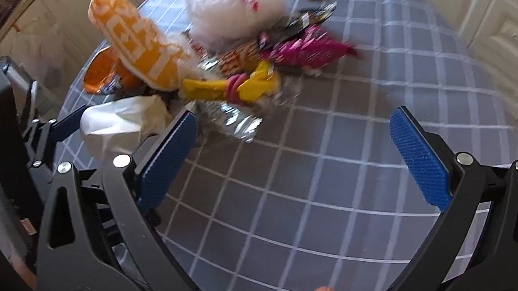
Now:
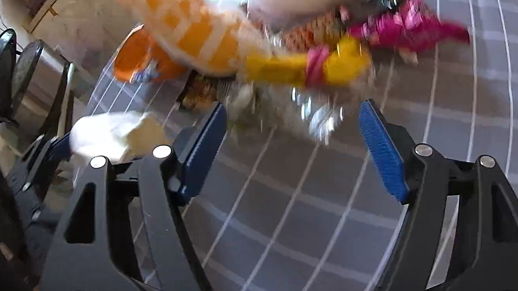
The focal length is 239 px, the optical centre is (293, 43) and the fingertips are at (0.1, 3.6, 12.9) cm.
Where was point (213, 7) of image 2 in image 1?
[162, 37]
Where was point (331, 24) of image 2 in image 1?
[254, 47]
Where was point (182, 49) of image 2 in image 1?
[137, 68]
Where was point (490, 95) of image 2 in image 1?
[385, 99]
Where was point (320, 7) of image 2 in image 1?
[246, 33]
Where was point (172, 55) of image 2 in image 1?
[131, 72]
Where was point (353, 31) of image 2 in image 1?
[267, 54]
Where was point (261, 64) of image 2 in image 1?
[193, 85]
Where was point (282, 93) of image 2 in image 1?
[215, 105]
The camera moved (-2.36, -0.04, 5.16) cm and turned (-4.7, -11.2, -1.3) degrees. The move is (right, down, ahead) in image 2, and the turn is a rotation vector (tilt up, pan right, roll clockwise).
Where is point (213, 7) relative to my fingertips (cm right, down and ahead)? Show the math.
Same point in image 1: (162, 37)
Lens distortion: too large to triangulate
Depth by eye ≈ 16.7 cm
Right of the camera ≈ -5.9 cm
Down from the camera ≈ -2.6 cm
From the fingertips = (right, down, depth) - fingertips = (-5.9, -2.6, 16.7) - (0.1, 3.6, 12.9) = (-6.0, -6.2, 3.8) cm
Is that point where the fingertips would close? no
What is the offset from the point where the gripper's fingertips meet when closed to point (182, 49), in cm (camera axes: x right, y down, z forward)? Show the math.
Same point in image 1: (137, 68)
Lens distortion: too large to triangulate
Depth by eye ≈ 14.7 cm
Right of the camera ≈ -7.4 cm
Down from the camera ≈ 0.4 cm
From the fingertips = (right, down, depth) - fingertips = (-7.4, 0.4, 14.7) - (0.1, 3.6, 12.9) = (-7.5, -3.2, 1.8) cm
Is that point where the fingertips would close? no
